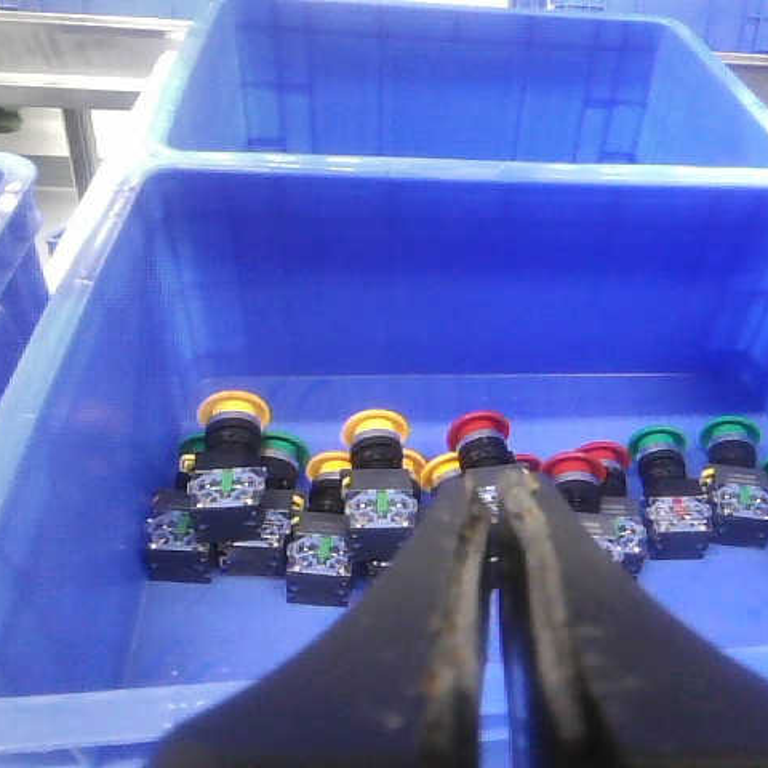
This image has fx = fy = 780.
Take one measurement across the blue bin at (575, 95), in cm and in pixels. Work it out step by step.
Physical size ≈ 42.9 cm
Edge pixels: (171, 76), (764, 108)
Apparent size = √((764 − 171)² + (108 − 76)²) = 594 px
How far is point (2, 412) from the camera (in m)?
0.289
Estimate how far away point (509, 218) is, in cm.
48.4
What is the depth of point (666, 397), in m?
0.567
